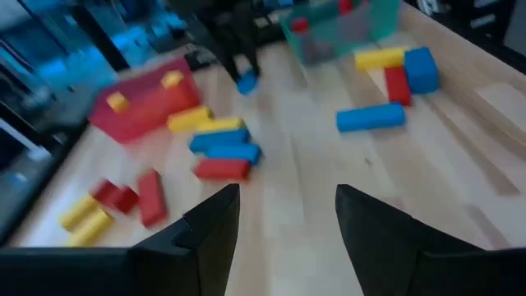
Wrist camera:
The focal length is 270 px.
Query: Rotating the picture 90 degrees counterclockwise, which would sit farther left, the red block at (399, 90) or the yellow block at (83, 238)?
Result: the red block
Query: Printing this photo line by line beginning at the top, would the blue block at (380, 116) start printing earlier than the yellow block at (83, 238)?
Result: yes
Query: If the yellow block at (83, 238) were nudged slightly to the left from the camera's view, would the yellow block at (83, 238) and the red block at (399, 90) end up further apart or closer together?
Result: further apart
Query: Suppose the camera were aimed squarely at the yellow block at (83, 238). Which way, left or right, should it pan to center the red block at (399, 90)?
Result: right
